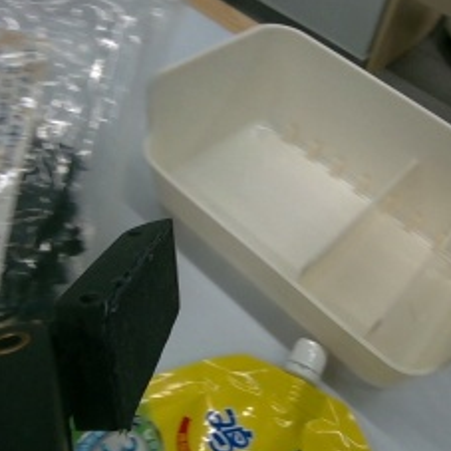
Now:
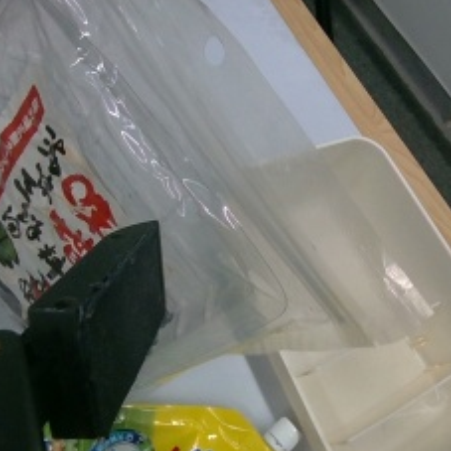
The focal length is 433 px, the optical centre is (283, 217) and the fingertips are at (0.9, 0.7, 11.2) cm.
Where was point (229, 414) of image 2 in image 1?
[235, 359]
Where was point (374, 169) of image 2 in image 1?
[297, 52]
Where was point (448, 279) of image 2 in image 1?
[422, 135]
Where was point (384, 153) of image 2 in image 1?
[302, 34]
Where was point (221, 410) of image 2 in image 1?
[224, 358]
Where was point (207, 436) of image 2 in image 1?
[217, 392]
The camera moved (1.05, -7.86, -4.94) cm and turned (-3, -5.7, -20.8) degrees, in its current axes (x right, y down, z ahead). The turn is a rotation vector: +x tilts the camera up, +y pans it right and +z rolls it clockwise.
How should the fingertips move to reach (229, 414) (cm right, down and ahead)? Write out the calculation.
In image 1: (235, 359)
Lens distortion: small
Corrected for the turn = (235, 359) rotated by (3, 5.7, 20.8) degrees = (236, 315)
Parallax in y = 315 - 414 = -99 px
Pixels from centre = 315 - 217 = 98 px
Depth = (focal length × move down - pixels from centre × move ahead) / parallax = (433 × (-7.86) - 98 × (-4.94)) / (-99) = (-3403.38 - (-484.12)) / (-99) = -2919.26 / (-99) = 29.5 cm
Right of the camera = (x - centre x) × depth / focal length = (229 - 283) × 29.5 / 433 = -3.7 cm
Down from the camera = (y - centre y) × depth / focal length = (414 - 217) × 29.5 / 433 = 13.4 cm
From the fingertips = (right, down, depth) - fingertips = (-3.7, 13.4, 29.5) - (0.9, 0.7, 11.2) = (-4.6, 12.7, 18.3) cm
Would closing now pinch that exact spot? no
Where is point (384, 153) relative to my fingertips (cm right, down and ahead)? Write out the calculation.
In image 1: (302, 34)
Lens distortion: small
Corrected for the turn = (302, 34) rotated by (3, 5.7, 20.8) degrees = (416, 31)
Parallax in y = 31 - 153 = -122 px
Pixels from centre = 31 - 217 = -186 px
Depth = (focal length × move down - pixels from centre × move ahead) / parallax = (433 × (-7.86) - (-186) × (-4.94)) / (-122) = (-3403.38 - 918.84) / (-122) = -4322.22 / (-122) = 35.4 cm
Right of the camera = (x - centre x) × depth / focal length = (384 - 283) × 35.4 / 433 = 8.3 cm
Down from the camera = (y - centre y) × depth / focal length = (153 - 217) × 35.4 / 433 = -5.2 cm
From the fingertips = (right, down, depth) - fingertips = (8.3, -5.2, 35.4) - (0.9, 0.7, 11.2) = (7.4, -5.9, 24.2) cm
Would closing now pinch that exact spot? no
